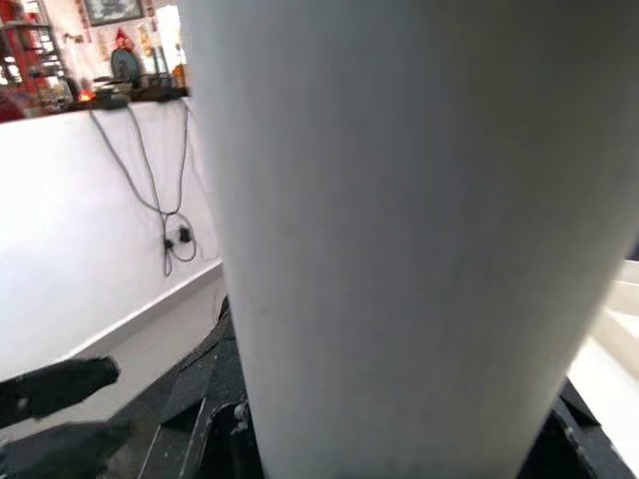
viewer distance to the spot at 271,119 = 4 cm.
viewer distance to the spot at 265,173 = 4 cm.
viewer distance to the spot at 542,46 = 4 cm.
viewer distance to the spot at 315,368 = 5 cm.
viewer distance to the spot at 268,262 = 5 cm.
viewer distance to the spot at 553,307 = 5 cm.
